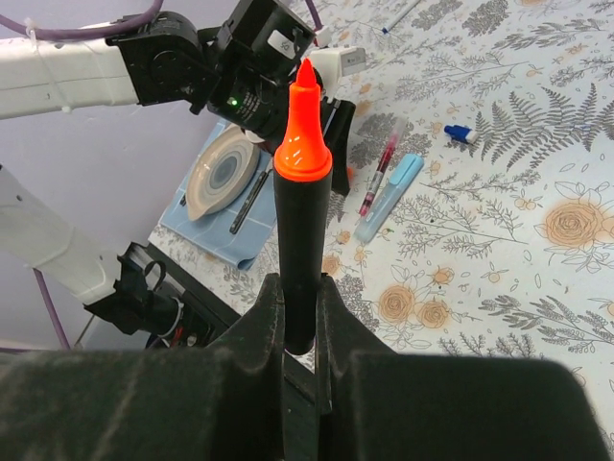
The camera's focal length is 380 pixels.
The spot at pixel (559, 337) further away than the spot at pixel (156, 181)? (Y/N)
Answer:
N
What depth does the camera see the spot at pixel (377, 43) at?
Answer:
Around 604 millimetres
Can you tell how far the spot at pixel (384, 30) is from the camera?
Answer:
Around 605 millimetres
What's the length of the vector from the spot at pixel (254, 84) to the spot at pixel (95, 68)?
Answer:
Around 136 millimetres
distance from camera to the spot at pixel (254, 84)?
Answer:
Around 360 millimetres
